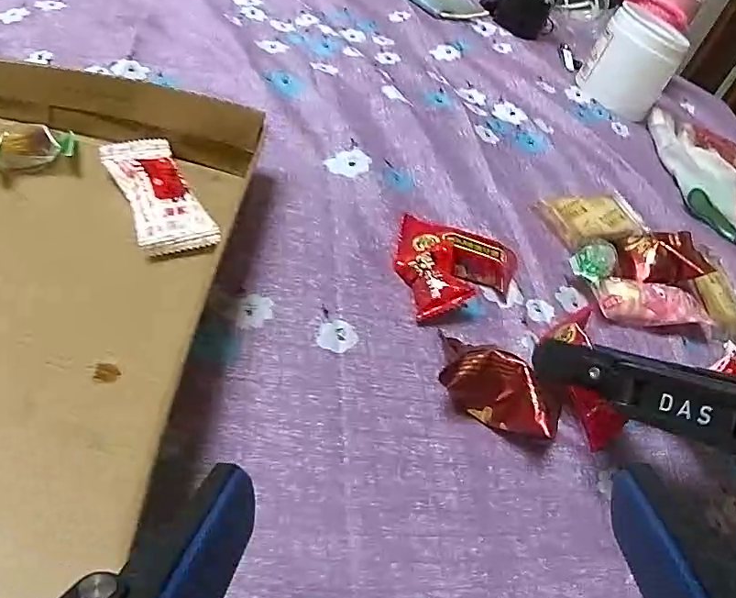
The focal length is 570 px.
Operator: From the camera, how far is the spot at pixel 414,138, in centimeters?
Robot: About 35.6 cm.
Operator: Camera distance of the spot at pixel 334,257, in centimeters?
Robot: It's roughly 27.9 cm from the lens.
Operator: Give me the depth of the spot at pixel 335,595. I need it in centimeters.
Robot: About 17.6 cm from the camera.
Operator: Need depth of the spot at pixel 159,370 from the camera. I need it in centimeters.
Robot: It's about 21.0 cm away.
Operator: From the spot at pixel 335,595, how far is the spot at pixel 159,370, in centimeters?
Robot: Estimated: 10.7 cm.
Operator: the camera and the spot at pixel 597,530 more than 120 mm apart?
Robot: yes
